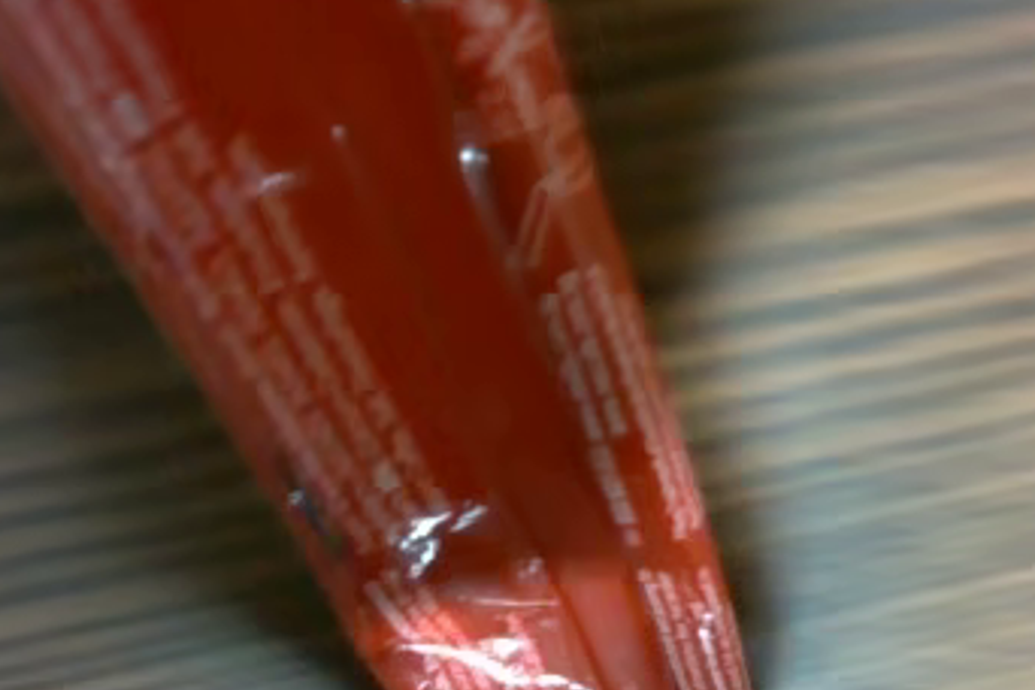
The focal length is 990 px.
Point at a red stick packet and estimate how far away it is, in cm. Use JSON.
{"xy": [276, 68], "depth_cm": 5.6}
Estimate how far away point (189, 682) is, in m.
0.089
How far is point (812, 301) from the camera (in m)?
0.081
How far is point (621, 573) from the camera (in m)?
0.077
